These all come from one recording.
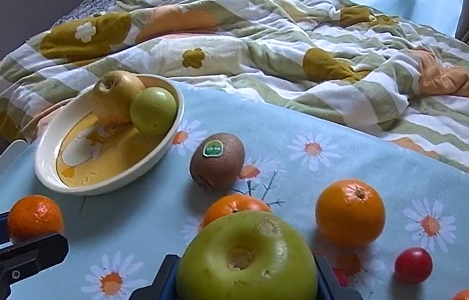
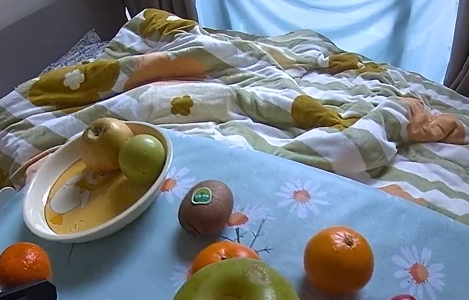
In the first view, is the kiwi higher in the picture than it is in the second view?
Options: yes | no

yes

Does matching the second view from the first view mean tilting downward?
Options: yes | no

no

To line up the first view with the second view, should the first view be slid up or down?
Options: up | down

down

